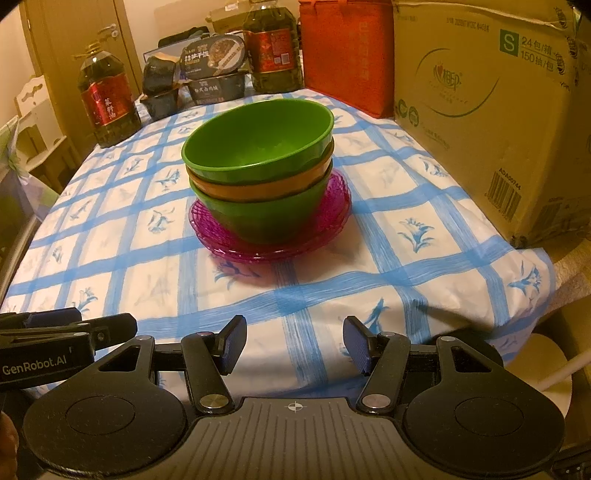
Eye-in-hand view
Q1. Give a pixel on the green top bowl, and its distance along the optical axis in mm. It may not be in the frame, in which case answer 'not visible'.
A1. 258,142, 310 mm

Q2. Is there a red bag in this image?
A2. yes

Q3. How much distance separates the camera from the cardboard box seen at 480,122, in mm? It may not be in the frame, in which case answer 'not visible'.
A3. 274 mm

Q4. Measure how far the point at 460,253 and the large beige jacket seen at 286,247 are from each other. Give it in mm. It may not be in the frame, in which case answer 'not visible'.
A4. not visible

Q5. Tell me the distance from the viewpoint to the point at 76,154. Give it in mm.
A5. 1437 mm

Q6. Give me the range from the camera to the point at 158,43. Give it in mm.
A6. 1306 mm

